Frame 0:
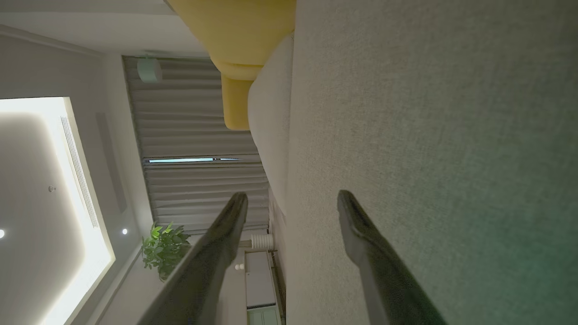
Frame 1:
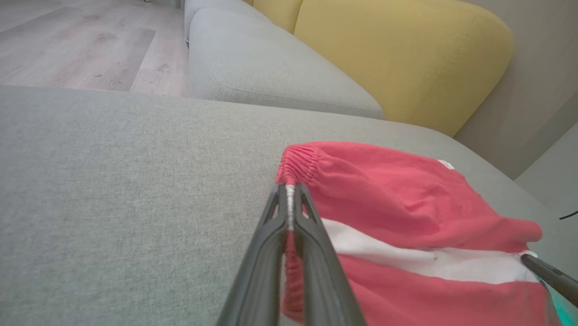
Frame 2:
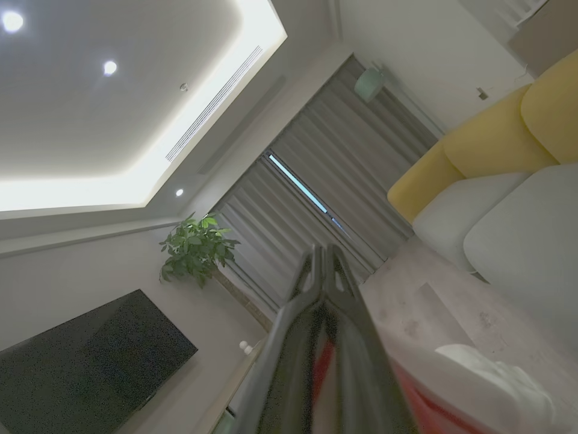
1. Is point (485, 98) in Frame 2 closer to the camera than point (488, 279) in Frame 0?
nope
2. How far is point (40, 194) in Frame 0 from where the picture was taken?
around 217.9 centimetres
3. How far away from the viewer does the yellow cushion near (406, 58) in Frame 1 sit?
around 68.6 centimetres
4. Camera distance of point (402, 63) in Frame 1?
around 70.0 centimetres
